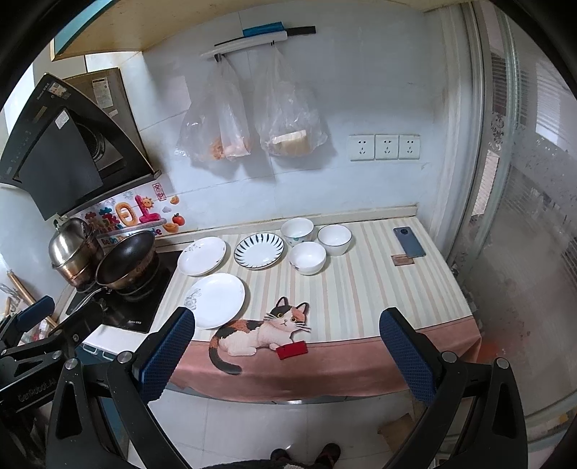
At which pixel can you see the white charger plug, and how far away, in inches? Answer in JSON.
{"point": null, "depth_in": null}

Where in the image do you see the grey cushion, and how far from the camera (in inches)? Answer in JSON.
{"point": null, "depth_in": null}

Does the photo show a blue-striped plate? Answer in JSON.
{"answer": true}

